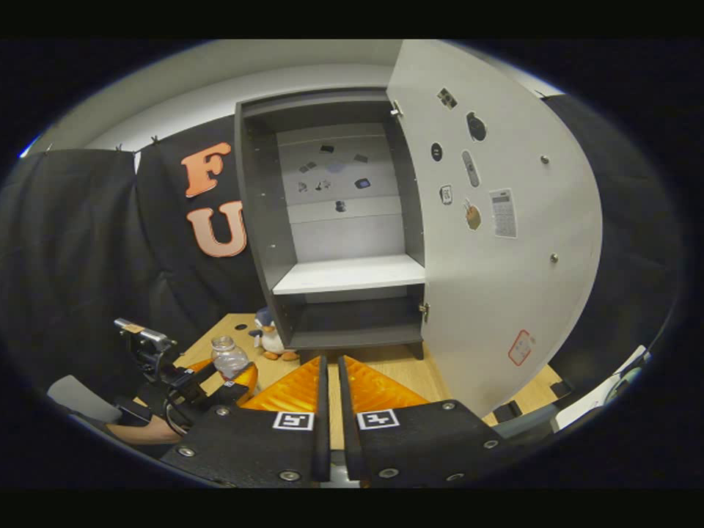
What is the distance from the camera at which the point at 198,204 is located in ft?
2.997

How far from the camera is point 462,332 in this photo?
15.15 inches

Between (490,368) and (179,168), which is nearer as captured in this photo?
(490,368)

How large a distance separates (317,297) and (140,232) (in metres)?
1.005

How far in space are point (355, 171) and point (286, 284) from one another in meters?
0.548

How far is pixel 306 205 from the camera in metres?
0.860

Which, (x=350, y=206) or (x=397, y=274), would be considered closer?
(x=397, y=274)

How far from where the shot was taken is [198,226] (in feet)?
3.071

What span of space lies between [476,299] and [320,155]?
0.764 metres

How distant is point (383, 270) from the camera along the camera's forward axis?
68.5cm

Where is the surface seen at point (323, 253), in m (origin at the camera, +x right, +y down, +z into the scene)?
(-0.113, -0.049, 0.937)

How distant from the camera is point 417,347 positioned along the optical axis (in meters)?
0.697

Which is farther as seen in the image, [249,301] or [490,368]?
[249,301]

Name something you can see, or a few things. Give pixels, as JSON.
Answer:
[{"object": "small plush penguin", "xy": [269, 340]}, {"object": "bottle", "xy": [229, 358]}, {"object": "dark grey cabinet", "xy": [255, 219]}]

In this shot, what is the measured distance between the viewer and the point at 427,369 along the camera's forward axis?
2.085 ft

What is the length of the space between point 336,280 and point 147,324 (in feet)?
3.539

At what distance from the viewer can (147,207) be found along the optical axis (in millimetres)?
835

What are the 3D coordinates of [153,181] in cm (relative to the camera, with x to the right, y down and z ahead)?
(-102.5, -51.5, 82.6)
